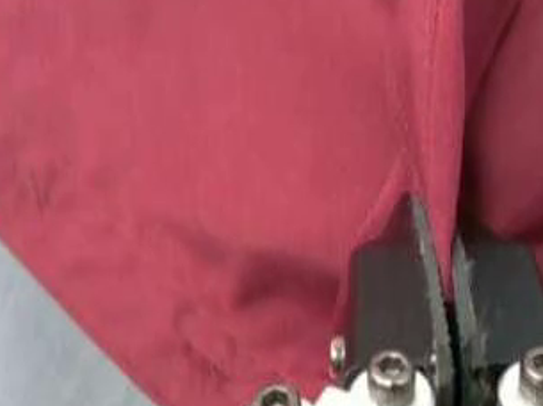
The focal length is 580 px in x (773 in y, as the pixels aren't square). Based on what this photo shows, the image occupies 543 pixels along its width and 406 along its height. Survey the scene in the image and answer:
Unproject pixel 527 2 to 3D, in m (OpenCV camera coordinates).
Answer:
(0.086, -0.051, 0.186)

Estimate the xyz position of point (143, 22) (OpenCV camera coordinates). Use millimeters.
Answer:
(-46, -50, 231)

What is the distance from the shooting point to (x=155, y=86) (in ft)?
0.739

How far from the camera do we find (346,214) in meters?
0.189

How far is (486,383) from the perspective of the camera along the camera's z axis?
0.085 m

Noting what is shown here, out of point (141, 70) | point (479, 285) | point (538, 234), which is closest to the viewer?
point (479, 285)

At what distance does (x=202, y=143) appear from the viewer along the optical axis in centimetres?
21.4

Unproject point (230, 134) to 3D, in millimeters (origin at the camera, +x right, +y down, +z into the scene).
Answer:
(-13, -18, 211)

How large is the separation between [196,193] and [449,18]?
11.0 centimetres

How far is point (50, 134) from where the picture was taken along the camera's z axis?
0.233 metres

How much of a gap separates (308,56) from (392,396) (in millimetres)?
137

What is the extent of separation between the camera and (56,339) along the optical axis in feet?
0.738

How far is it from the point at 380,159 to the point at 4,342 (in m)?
0.149

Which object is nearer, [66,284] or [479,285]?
[479,285]

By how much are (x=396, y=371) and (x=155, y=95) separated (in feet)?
0.521

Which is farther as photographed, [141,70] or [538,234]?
[141,70]

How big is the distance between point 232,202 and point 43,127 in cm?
8.0

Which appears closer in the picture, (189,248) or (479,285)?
(479,285)

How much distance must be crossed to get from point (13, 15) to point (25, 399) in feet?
0.362

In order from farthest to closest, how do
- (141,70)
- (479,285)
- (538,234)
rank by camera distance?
(141,70)
(538,234)
(479,285)

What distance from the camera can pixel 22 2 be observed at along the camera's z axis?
0.808ft

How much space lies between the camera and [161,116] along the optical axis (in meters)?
0.222

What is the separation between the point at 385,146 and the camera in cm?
19.1
